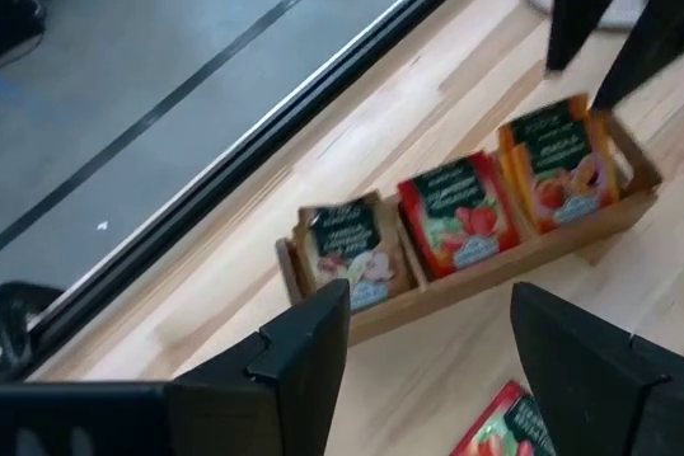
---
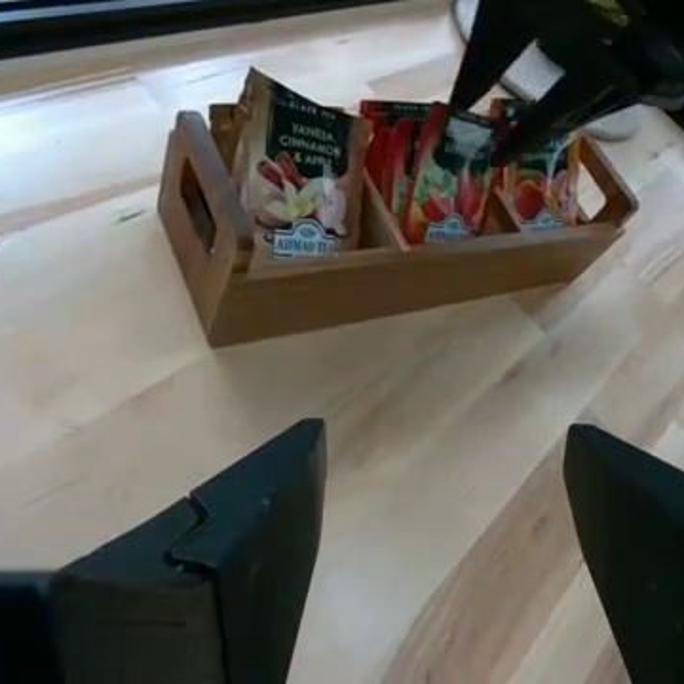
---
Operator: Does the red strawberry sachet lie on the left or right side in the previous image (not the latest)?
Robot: Right
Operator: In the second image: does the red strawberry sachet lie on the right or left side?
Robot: Right
